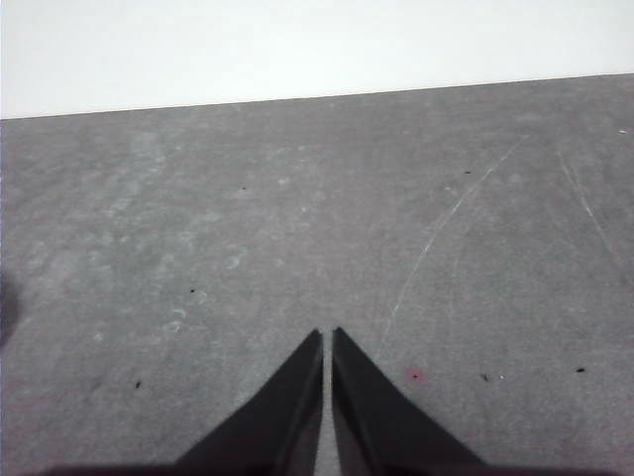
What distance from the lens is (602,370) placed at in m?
0.24

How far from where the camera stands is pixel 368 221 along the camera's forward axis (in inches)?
15.23

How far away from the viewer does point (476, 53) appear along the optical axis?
2.111ft

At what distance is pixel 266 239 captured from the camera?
375 millimetres

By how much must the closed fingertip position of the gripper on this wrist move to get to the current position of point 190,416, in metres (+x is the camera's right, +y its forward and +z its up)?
(-0.073, 0.116, -0.067)

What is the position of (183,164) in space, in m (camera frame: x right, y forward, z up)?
(-0.162, 0.515, 0.083)

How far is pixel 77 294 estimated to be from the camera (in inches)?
13.05

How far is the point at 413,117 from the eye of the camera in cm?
58.6

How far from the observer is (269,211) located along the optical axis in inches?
16.25

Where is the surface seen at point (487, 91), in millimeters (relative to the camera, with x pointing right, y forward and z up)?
(236, 651, 210)

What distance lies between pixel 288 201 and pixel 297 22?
326 mm

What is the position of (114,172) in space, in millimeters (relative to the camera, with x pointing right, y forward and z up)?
(-239, 510, 73)

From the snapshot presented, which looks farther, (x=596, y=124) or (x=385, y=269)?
(x=596, y=124)

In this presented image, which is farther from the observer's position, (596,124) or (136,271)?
(596,124)

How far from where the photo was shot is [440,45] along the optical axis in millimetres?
638

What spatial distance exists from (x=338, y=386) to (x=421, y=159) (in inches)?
16.15

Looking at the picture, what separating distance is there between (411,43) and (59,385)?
1.934 feet

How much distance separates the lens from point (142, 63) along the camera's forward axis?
0.65m

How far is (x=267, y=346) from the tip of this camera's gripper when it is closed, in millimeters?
162

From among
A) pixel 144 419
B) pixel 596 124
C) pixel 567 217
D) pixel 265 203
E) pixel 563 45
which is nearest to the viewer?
pixel 144 419

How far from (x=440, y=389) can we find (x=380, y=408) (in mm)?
177

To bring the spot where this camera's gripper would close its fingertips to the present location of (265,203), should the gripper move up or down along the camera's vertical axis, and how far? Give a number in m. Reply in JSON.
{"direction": "up", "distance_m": 0.061}

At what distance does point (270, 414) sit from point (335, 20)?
63.2 cm

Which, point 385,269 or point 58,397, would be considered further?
point 385,269

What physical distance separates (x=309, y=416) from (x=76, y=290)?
304 millimetres

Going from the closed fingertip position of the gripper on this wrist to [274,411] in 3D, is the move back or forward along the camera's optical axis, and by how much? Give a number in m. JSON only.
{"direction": "back", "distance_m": 0.043}

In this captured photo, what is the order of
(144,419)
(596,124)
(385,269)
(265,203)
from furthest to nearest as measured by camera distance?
(596,124) > (265,203) > (385,269) > (144,419)
